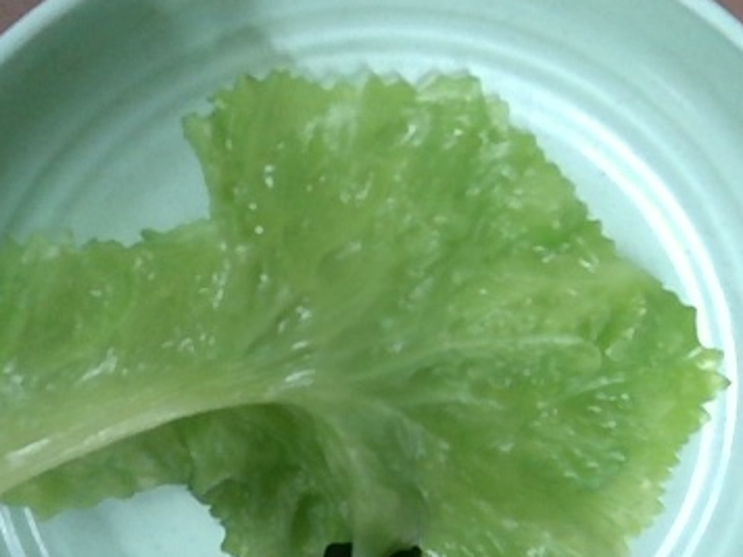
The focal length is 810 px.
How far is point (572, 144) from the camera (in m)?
0.156
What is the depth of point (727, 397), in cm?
17.2
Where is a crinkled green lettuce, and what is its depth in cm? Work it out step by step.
Pixel: (399, 349)
Opposite edges: (230, 552), (256, 77)
Span in the image = sqrt((256 - 230)^2 + (552 - 77)^2) = 476 px
Real span ≈ 9.1 cm
Distance from the camera = focal length * real span / span in the image = 810 * 9.1 / 476 = 15.5 cm
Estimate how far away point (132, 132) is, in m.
0.147
